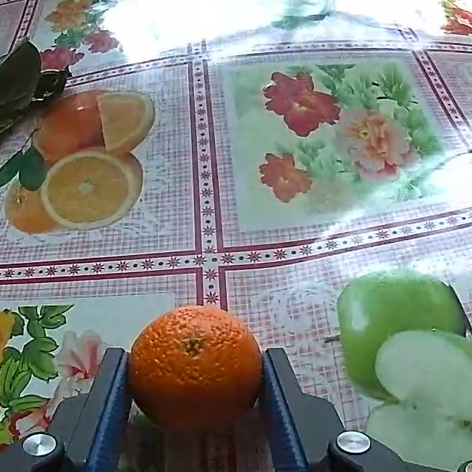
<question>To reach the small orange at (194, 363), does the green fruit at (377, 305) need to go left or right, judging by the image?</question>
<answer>left</answer>
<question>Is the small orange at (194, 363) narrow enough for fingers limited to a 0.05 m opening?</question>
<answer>Yes.</answer>
